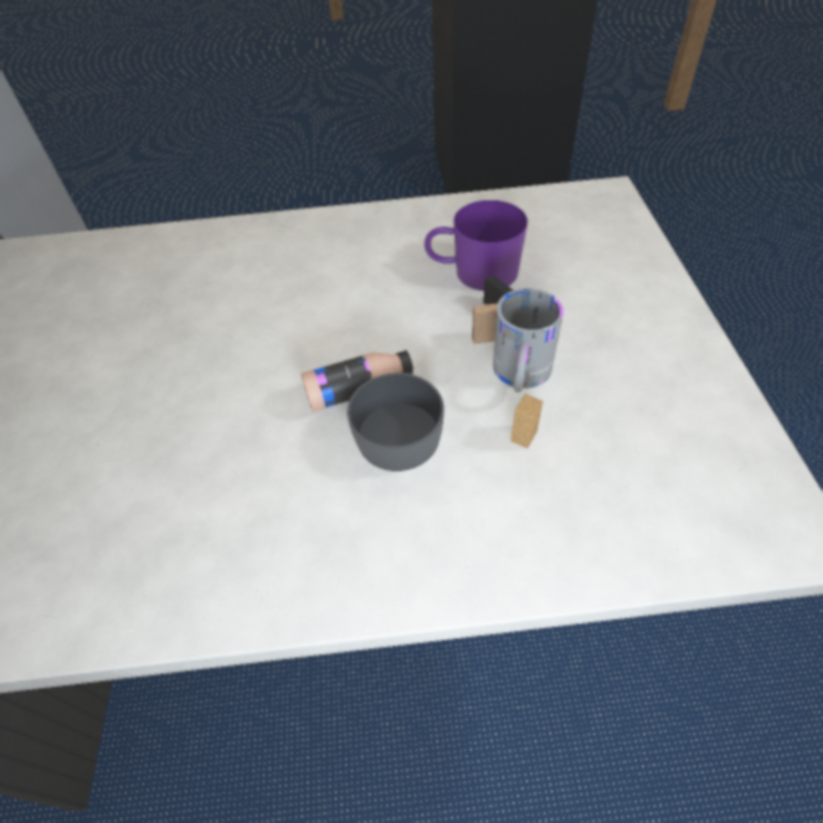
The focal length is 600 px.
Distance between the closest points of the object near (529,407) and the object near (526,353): 2 cm
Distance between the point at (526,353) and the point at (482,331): 12 cm
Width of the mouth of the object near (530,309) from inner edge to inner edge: 7 cm
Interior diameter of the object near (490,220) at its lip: 10 cm
